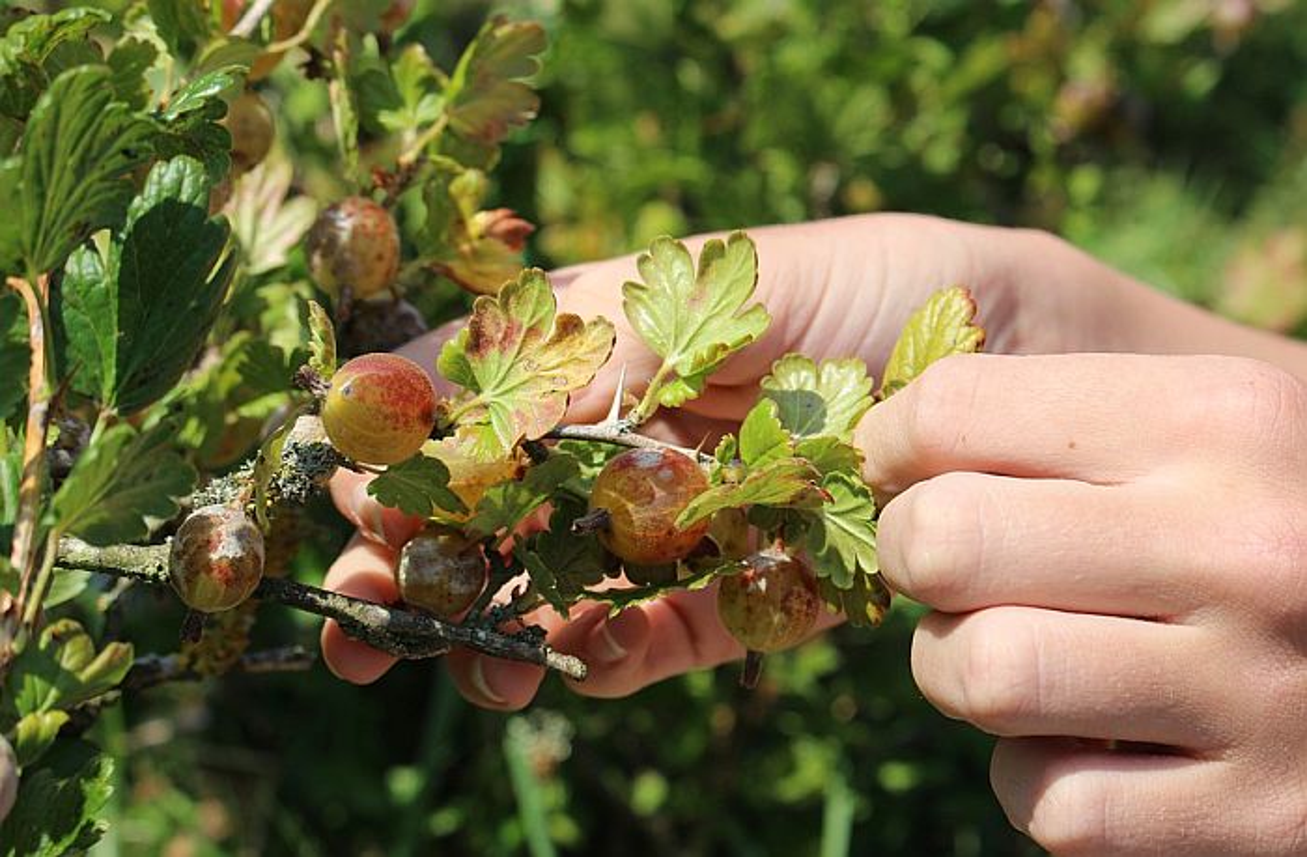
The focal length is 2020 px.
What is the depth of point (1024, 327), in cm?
41.9
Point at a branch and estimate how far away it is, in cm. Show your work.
Pixel: (335, 605)
Opposite edges: (62, 546), (585, 669)
Apparent span = √((585 − 62)² + (669 − 546)²) = 537 px
Actual span ≈ 7.7 cm
Depth = focal length × actual span / apparent span = 2020 × 7.7 / 537 = 29.0 cm
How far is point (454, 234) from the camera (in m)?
0.337
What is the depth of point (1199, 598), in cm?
29.0
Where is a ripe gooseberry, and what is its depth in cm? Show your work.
Pixel: (648, 505)
Opposite edges: (648, 450), (650, 564)
Apparent span = √((650 − 648)² + (564 − 450)²) = 114 px
Actual span ≈ 1.6 cm
Depth = focal length × actual span / apparent span = 2020 × 1.6 / 114 = 28.4 cm
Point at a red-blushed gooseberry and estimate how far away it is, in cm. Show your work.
Pixel: (379, 409)
Opposite edges: (333, 445), (424, 372)
Apparent span = √((424 − 333)² + (445 − 372)²) = 117 px
Actual span ≈ 1.6 cm
Depth = focal length × actual span / apparent span = 2020 × 1.6 / 117 = 27.6 cm
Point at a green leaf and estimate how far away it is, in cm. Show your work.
Pixel: (146, 292)
Opposite edges: (101, 402), (200, 167)
Apparent span = √((200 − 101)² + (402 − 167)²) = 255 px
Actual span ≈ 3.5 cm
Depth = focal length × actual span / apparent span = 2020 × 3.5 / 255 = 27.7 cm
